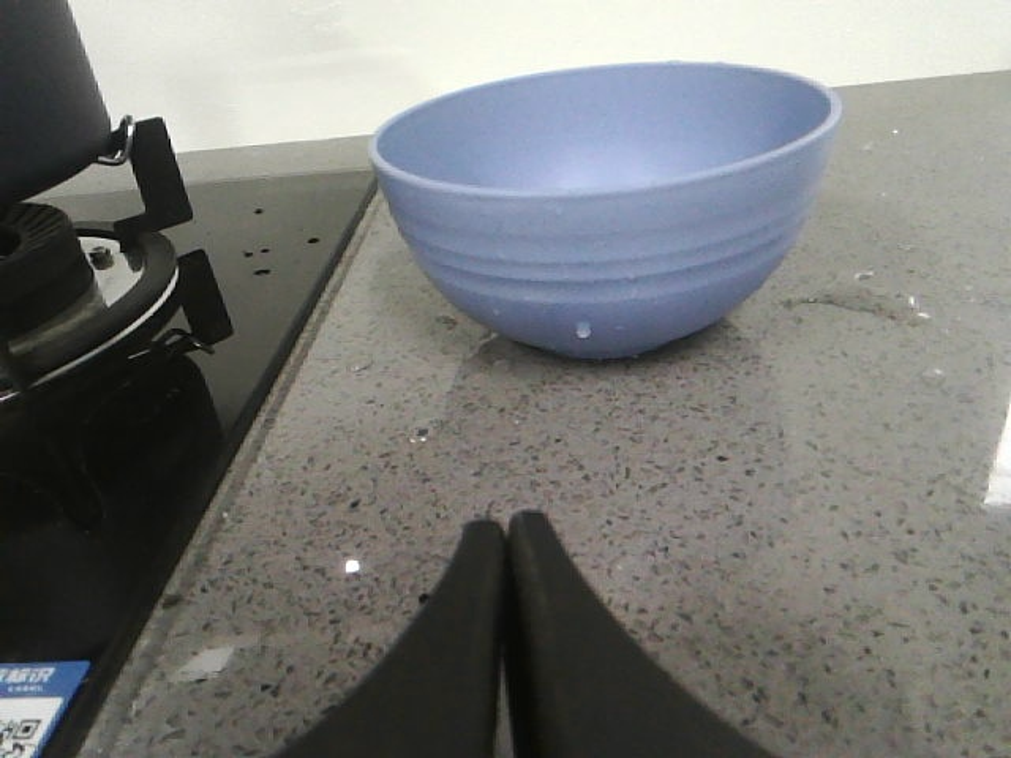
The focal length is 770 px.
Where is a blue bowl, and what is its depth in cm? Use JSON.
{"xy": [594, 212], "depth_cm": 19.3}
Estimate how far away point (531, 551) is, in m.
0.10
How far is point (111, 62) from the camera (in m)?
0.54
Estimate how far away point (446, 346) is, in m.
0.28
